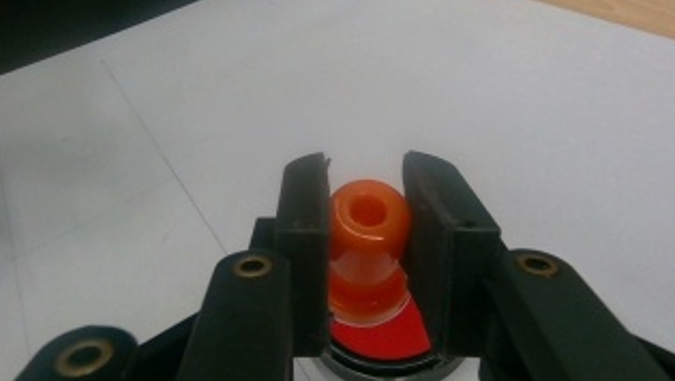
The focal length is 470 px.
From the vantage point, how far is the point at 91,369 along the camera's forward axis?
0.181 feet

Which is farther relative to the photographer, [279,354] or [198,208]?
[198,208]

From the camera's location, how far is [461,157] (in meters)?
0.246

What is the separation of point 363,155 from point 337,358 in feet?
0.400

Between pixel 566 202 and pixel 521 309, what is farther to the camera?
pixel 566 202

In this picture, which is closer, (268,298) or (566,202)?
(268,298)

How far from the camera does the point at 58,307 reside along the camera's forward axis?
0.701 ft

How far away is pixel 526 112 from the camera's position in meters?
0.264

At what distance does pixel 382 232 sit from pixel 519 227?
137 mm

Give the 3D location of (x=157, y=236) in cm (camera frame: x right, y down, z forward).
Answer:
(-9.2, 2.3, 23.7)

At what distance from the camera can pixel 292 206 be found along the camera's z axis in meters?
0.082

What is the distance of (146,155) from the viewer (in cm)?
28.7

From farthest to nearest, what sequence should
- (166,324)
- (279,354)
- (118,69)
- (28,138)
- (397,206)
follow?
(118,69) → (28,138) → (166,324) → (397,206) → (279,354)

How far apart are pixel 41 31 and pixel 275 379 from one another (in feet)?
1.697

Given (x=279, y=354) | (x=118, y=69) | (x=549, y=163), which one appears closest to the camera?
(x=279, y=354)

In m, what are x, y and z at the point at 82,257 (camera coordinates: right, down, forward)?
(-0.129, 0.034, 0.234)

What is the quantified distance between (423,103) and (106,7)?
38.1 cm

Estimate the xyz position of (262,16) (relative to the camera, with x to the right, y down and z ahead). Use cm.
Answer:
(-6.7, -15.6, 40.7)

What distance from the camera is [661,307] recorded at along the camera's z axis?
175 millimetres

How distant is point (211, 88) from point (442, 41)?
171mm

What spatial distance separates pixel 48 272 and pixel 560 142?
269mm

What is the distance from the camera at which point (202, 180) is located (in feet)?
0.862

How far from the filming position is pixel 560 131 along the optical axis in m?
0.249
